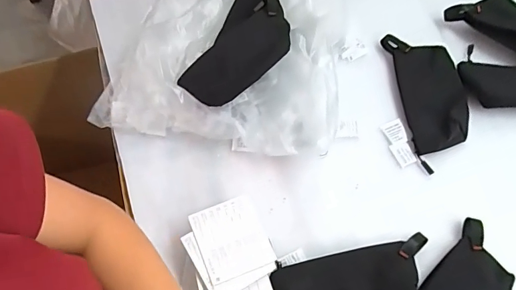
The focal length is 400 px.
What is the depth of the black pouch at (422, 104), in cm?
63.7
